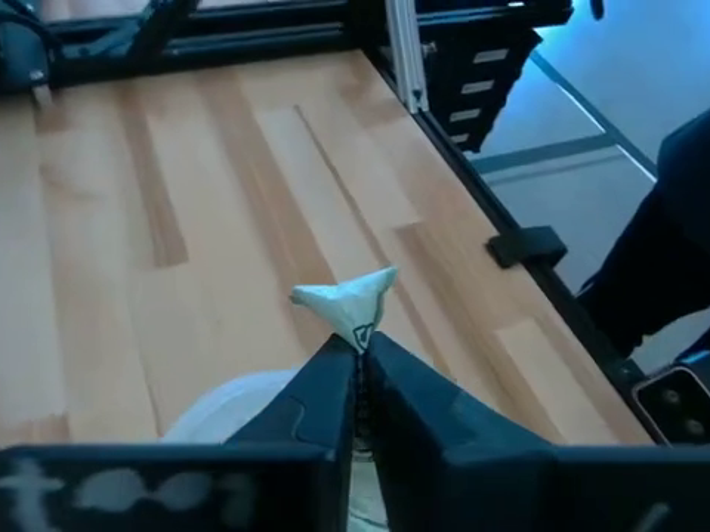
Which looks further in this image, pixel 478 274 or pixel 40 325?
pixel 478 274

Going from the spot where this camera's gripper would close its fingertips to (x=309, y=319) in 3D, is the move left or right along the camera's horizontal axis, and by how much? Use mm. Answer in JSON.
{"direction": "left", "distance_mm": 31}

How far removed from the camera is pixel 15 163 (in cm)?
34.5

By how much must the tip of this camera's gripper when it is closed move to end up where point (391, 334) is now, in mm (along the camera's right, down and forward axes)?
(22, 25, 206)

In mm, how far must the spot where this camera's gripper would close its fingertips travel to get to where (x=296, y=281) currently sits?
222

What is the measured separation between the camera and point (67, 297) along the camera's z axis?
29.0 cm

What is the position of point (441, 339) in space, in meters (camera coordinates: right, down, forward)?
(0.056, 0.048, 0.321)

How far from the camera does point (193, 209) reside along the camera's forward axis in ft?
1.14

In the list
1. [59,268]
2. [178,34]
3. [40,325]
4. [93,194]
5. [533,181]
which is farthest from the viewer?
[533,181]

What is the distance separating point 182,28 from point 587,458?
50.4 cm

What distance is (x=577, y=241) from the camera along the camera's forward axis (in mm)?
1577

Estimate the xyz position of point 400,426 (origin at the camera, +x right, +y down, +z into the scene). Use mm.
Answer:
(7, 25, 75)

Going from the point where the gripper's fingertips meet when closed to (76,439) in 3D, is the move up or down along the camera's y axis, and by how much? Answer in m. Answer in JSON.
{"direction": "down", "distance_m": 0.073}

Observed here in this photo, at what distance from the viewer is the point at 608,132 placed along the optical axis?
77.52 inches

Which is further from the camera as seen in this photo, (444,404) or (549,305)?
(549,305)

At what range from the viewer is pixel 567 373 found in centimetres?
32.2

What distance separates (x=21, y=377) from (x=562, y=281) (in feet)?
1.20

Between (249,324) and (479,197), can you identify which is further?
(479,197)

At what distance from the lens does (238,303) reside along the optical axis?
0.31 meters

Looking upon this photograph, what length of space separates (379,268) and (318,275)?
0.146 ft

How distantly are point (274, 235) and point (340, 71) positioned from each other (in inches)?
8.76

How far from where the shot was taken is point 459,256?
1.197 feet

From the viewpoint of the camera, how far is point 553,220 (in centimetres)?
162.0

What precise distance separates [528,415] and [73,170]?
0.36 m

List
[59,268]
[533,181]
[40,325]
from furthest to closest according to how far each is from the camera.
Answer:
[533,181] > [59,268] > [40,325]

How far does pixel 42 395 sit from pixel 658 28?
9.762 ft

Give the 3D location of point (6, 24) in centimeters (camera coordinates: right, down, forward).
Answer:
(-29.8, -20.7, 38.6)
